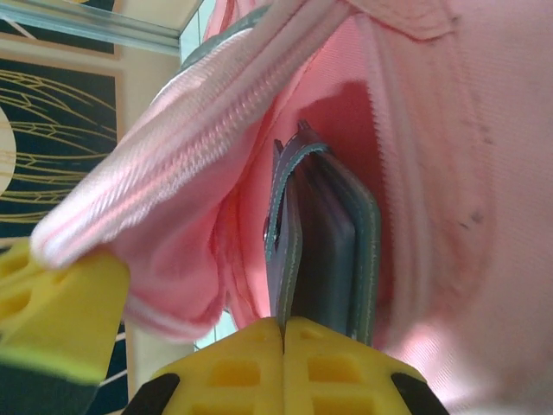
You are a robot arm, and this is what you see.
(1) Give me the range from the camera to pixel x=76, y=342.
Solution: Approx. 0.103 metres.
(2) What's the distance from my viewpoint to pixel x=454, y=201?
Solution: Approx. 0.101 metres.
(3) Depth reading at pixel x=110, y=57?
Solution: Approx. 0.672 metres.
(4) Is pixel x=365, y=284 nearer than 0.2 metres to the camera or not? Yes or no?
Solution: Yes.
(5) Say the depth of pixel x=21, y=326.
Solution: Approx. 0.092 metres.
